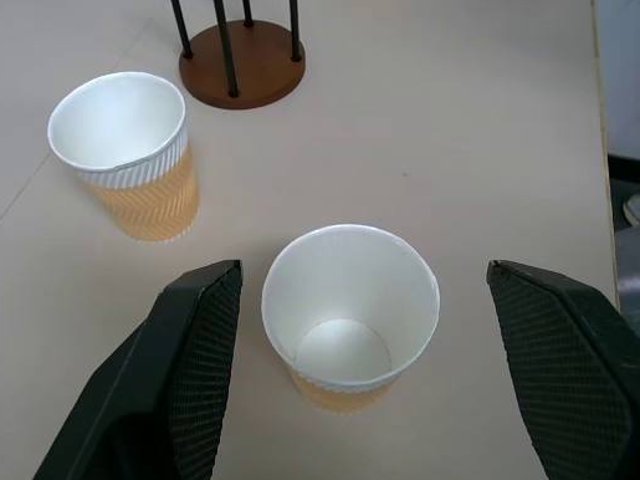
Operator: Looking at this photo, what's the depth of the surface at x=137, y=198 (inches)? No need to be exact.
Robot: Approx. 10 in.
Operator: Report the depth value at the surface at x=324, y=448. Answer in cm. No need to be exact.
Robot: Approx. 26 cm.
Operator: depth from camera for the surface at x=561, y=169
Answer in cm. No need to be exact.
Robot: Approx. 35 cm.
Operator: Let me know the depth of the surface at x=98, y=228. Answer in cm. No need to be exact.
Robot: Approx. 33 cm.
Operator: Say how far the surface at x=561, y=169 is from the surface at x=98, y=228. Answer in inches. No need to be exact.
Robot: Approx. 13 in.
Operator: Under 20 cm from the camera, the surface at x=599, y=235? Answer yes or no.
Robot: No.
